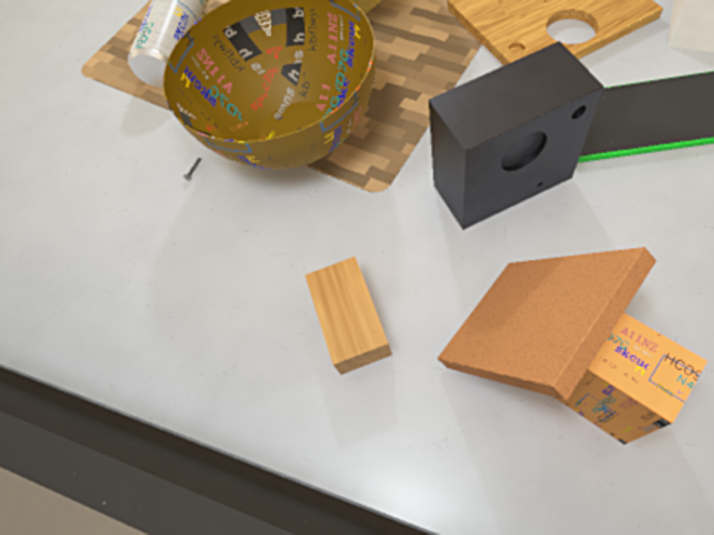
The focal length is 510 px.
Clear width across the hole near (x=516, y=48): 0.6 in
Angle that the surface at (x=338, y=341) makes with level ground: 0°
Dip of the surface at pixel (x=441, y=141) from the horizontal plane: 90°
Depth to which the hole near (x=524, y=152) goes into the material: 0.2 in
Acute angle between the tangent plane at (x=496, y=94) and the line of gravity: 90°
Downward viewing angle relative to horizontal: 62°
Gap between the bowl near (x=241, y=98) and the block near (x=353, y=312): 3.6 in
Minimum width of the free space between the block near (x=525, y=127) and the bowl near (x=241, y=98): 2.4 in
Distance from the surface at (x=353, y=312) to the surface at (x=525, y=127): 7.1 in
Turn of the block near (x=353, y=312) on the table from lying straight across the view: 72°
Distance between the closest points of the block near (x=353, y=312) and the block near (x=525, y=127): 3.7 in
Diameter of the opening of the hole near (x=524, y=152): 1.5 in
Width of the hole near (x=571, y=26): 2.0 in
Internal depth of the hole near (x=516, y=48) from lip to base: 0.2 in
